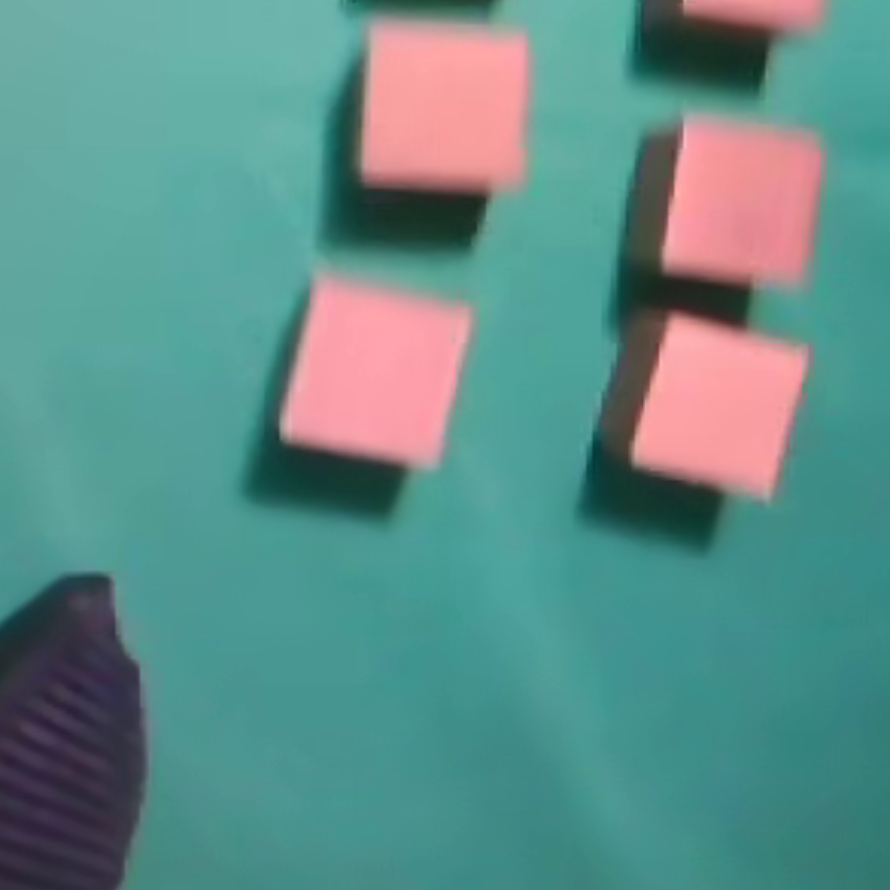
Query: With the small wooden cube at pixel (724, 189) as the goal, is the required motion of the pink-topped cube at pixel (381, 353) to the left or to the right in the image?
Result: Right
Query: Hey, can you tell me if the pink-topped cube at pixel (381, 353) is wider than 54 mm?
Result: No
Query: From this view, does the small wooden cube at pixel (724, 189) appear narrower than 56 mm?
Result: Yes
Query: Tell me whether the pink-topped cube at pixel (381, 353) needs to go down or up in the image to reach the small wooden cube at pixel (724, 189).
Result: Up
